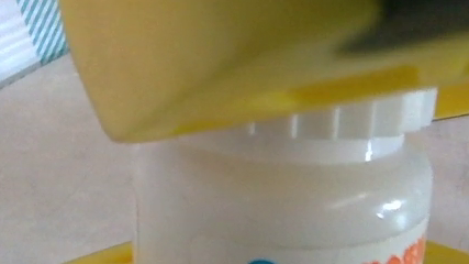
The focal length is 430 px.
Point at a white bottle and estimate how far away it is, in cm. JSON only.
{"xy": [281, 230], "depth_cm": 5.0}
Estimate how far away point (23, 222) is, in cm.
31.8
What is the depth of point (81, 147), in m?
0.37
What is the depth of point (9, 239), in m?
0.31
